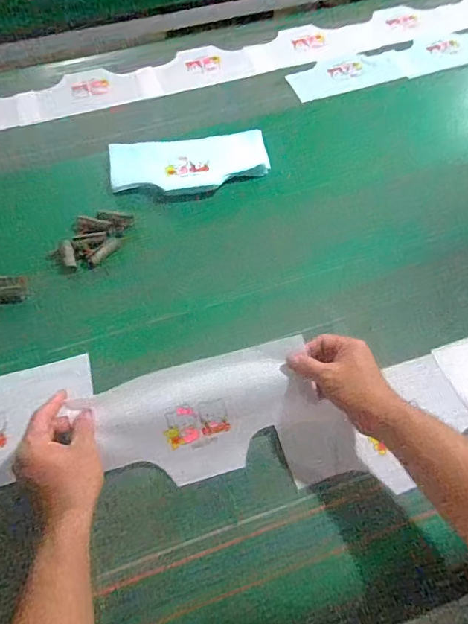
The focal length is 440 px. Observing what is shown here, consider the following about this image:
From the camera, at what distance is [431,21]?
1.120 m

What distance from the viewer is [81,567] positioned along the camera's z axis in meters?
0.444

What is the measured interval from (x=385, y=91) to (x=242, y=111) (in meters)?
0.323

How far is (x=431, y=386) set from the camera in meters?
0.626

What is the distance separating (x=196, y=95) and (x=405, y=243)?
2.002 ft

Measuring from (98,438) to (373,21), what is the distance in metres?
1.213

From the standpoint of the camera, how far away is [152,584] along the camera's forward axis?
0.515 m

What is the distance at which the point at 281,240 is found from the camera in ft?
2.498

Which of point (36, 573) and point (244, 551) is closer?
point (36, 573)

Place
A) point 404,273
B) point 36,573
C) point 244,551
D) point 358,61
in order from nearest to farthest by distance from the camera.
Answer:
point 36,573
point 244,551
point 404,273
point 358,61

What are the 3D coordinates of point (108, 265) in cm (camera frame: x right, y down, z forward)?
(-21.3, -7.9, 75.1)

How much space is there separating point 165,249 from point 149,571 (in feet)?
1.572

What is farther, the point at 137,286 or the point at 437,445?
the point at 137,286

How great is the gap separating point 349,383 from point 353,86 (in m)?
0.780

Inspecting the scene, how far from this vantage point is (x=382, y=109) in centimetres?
85.7

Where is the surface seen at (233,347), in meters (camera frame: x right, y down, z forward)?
(-0.001, 0.060, 0.769)

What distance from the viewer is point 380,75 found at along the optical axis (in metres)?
0.998

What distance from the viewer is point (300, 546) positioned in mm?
545

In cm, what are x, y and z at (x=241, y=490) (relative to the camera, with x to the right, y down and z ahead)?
(1.0, 22.6, 56.9)

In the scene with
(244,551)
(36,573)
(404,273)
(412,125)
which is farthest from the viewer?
(412,125)

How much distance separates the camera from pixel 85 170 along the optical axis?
102.0 cm

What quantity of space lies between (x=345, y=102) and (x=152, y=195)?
0.456m

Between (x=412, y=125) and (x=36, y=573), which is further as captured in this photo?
(x=412, y=125)
